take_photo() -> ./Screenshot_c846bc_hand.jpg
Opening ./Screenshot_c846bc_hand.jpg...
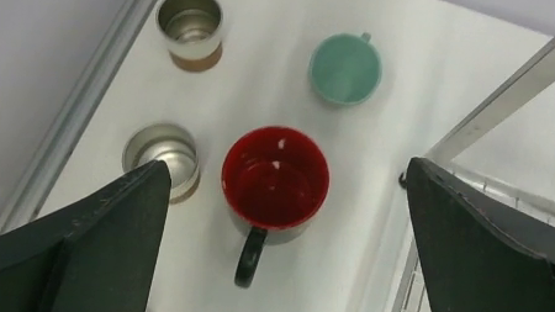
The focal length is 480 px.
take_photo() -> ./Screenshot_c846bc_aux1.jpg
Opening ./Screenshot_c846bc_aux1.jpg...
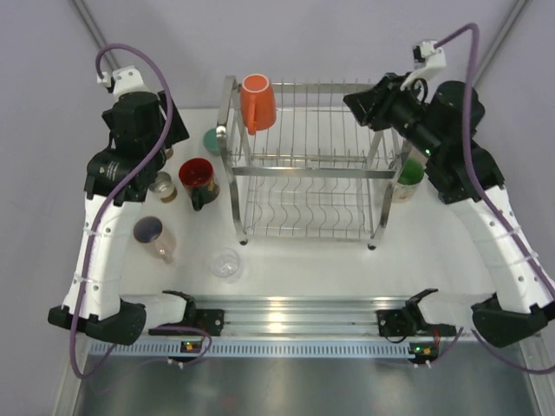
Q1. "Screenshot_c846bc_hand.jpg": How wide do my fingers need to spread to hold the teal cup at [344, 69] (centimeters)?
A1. The teal cup at [344, 69]: about 8.8 centimeters.

